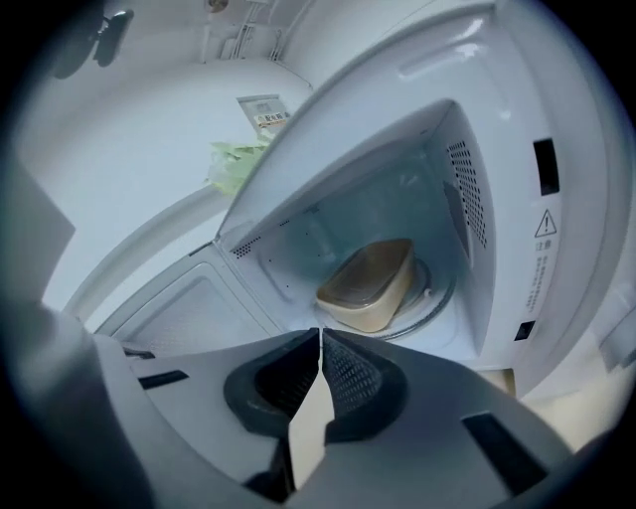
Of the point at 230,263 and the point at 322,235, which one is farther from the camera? The point at 322,235 lies farther out.
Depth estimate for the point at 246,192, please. Estimated at 0.120 meters.
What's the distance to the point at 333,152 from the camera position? Its depth is about 0.069 meters.
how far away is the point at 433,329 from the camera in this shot Looks like 0.133 meters.
